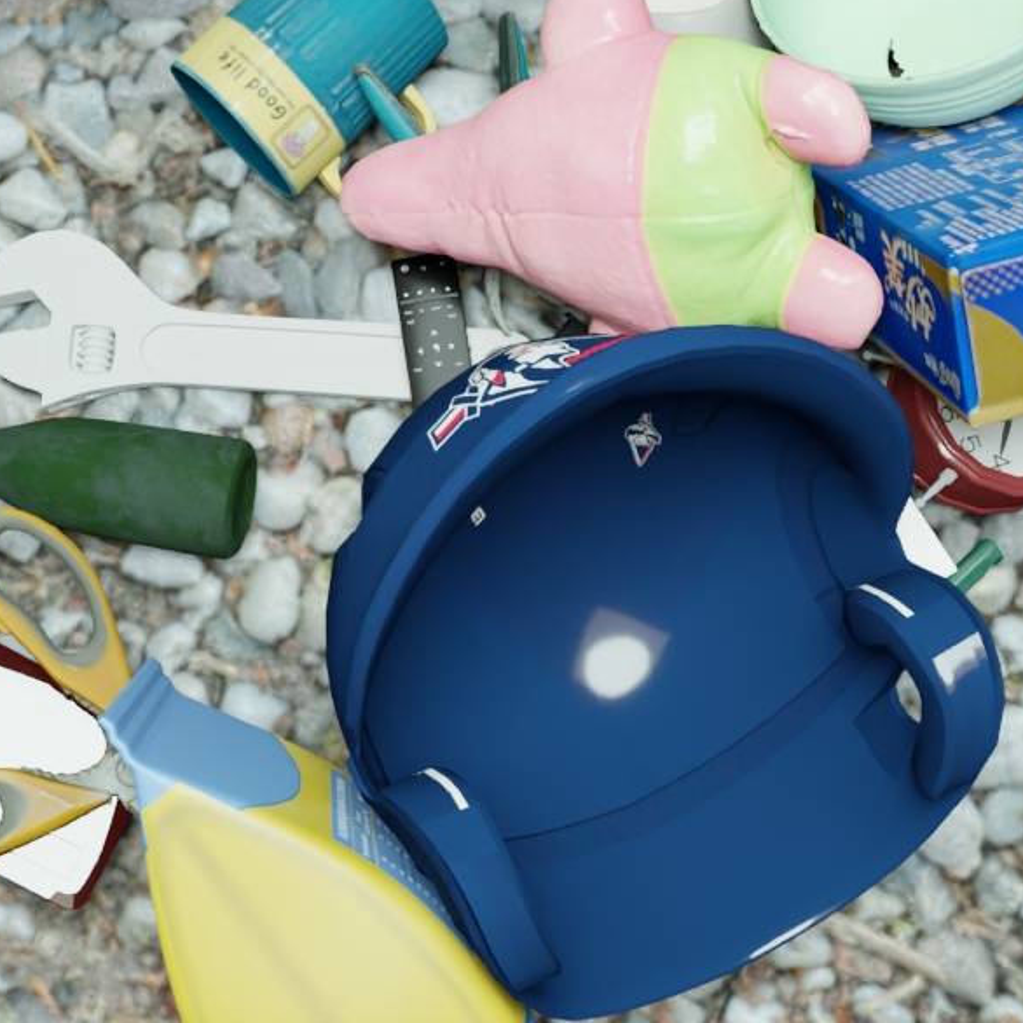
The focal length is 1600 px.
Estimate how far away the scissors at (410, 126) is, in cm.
73.6
